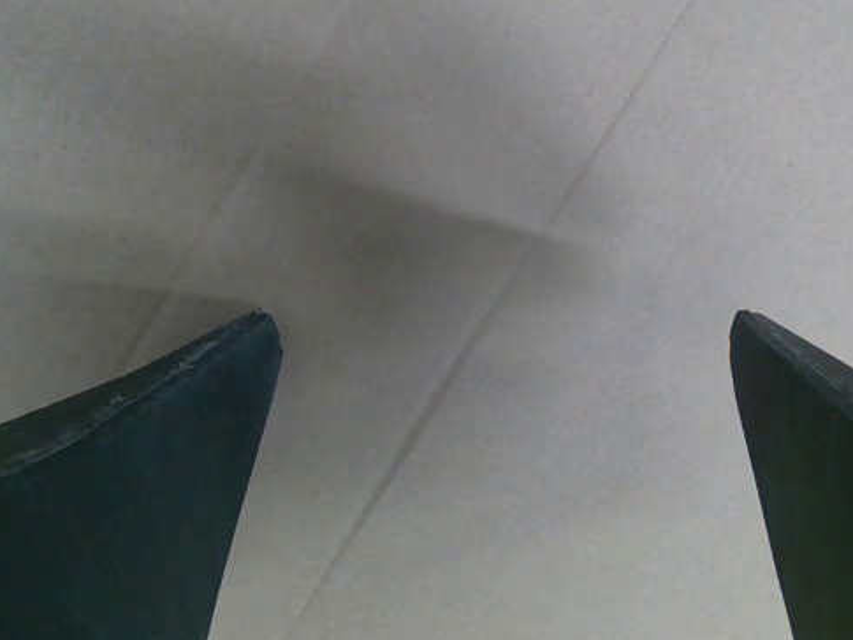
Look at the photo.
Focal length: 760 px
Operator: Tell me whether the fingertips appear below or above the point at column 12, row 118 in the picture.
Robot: Below
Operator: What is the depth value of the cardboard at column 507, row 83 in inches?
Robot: Approx. 6.2 inches
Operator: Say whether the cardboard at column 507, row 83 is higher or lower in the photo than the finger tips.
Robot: Higher
